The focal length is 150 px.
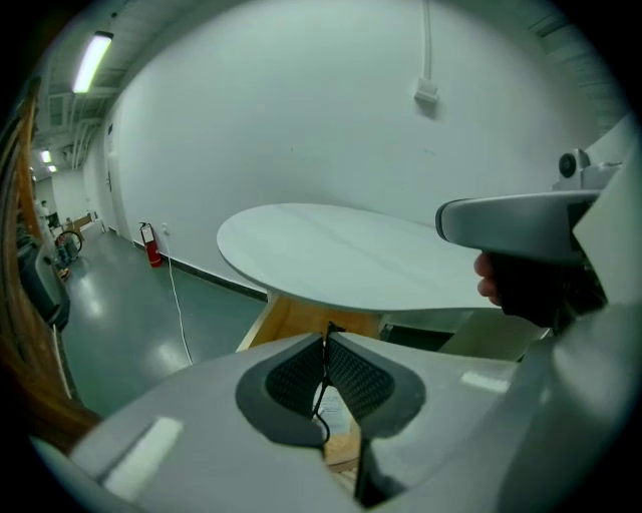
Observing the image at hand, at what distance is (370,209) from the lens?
0.640 meters

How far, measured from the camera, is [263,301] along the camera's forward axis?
1.058m

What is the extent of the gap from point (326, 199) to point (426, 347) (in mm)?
1123

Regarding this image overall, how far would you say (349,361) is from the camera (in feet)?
0.259

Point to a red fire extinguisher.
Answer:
[150, 246]

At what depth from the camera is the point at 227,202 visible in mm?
750

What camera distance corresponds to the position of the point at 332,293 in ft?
0.496

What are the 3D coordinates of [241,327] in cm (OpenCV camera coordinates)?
(-54.3, 45.8, 87.7)

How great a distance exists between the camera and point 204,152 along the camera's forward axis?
0.627 metres

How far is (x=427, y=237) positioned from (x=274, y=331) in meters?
0.509

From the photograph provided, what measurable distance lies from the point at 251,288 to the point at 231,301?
7.94 inches

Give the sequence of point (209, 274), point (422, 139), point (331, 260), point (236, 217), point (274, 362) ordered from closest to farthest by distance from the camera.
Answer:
point (274, 362) → point (331, 260) → point (236, 217) → point (422, 139) → point (209, 274)

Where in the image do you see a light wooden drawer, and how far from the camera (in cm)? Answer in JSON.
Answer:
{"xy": [300, 322], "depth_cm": 38.0}

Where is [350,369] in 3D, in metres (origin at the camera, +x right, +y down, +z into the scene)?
(0.016, 0.067, 0.078)

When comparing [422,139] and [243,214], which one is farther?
[422,139]

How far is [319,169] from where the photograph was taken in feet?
1.964

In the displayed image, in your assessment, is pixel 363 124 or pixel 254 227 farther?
pixel 363 124

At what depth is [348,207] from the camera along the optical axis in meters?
0.653

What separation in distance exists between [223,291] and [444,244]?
1390mm
